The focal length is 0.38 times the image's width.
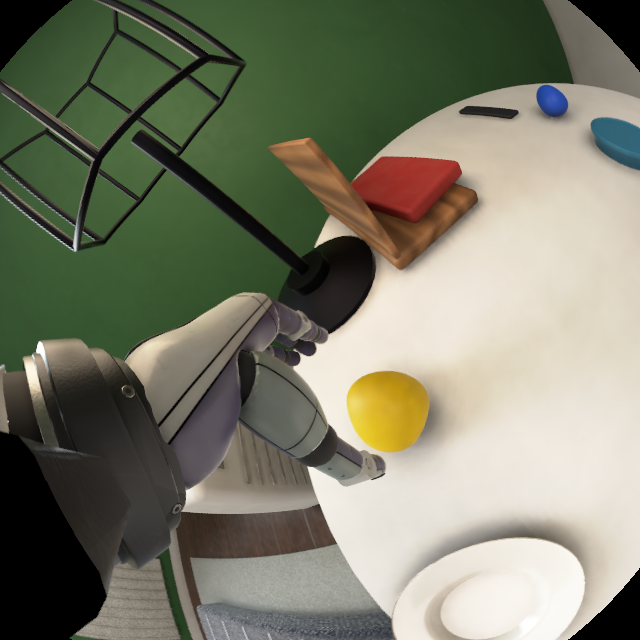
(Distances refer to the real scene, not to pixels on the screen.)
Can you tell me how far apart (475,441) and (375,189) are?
401 mm

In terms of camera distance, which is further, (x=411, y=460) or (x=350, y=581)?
(x=350, y=581)

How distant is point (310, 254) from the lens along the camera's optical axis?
41.7 cm

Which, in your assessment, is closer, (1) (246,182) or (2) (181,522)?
(1) (246,182)

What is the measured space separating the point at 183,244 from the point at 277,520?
4.599 ft

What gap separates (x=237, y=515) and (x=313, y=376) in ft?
4.956

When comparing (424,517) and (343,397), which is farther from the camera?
(343,397)

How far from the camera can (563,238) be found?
0.180 metres

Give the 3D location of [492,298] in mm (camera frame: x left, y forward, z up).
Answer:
(-194, 227, 24)

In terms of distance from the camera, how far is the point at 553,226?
19.3cm

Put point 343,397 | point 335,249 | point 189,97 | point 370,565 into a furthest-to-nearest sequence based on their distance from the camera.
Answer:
point 189,97 → point 335,249 → point 343,397 → point 370,565

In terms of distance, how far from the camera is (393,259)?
12.65 inches

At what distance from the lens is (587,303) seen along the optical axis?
14.2 cm

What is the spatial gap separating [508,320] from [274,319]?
0.238 metres

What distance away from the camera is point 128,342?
0.948 meters

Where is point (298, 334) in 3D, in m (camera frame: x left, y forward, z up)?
(0.015, 0.168, -0.010)

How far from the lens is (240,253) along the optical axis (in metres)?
0.897

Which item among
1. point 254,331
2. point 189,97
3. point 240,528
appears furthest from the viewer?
point 240,528

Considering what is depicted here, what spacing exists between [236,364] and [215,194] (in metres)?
0.292

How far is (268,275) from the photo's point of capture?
99.8 centimetres

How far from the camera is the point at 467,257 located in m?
0.270

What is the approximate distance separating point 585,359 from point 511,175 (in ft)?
1.018

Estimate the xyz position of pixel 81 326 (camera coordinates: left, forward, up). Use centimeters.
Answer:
(117.1, 78.9, -3.2)
